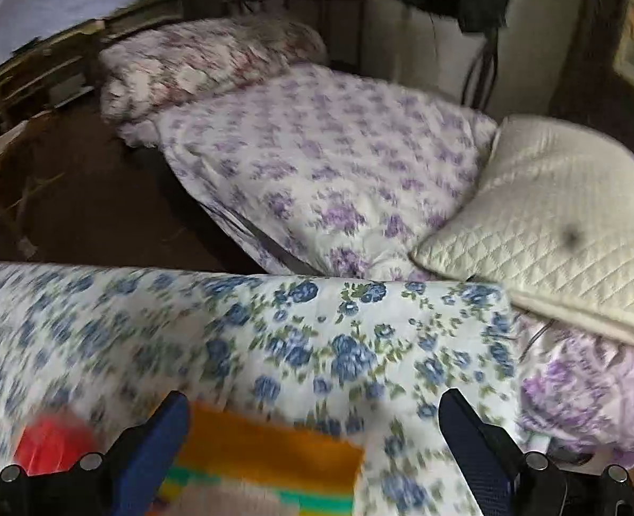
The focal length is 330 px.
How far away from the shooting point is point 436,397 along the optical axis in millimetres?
155

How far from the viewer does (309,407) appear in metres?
0.153

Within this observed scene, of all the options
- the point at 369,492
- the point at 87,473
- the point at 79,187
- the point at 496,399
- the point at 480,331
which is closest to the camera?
the point at 87,473

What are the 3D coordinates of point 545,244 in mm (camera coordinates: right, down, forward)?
(254, -24, 301)

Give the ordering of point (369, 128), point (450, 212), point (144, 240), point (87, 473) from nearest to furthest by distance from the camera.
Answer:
point (87, 473)
point (450, 212)
point (369, 128)
point (144, 240)

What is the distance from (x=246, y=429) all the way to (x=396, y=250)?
13.05 inches

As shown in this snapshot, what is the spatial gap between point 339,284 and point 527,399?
0.255 m

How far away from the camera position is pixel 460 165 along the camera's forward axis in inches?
26.62

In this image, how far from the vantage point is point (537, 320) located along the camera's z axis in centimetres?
29.6

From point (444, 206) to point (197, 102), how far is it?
2.656ft

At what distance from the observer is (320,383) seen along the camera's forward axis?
0.161 m

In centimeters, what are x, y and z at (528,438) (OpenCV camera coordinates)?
(26.1, 20.8, 29.2)

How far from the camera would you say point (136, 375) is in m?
0.160

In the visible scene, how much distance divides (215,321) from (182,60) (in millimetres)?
1017

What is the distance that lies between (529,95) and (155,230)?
1322 mm

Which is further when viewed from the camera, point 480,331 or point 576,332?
point 576,332

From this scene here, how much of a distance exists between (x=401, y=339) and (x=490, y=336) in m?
0.059

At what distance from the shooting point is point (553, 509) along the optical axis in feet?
0.134

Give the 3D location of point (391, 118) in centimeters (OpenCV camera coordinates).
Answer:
(19.9, -38.3, 82.0)

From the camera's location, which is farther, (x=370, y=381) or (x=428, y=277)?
(x=428, y=277)

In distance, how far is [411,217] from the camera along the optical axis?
472mm

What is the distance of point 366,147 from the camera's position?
68.9 cm

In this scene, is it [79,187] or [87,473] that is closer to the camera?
[87,473]
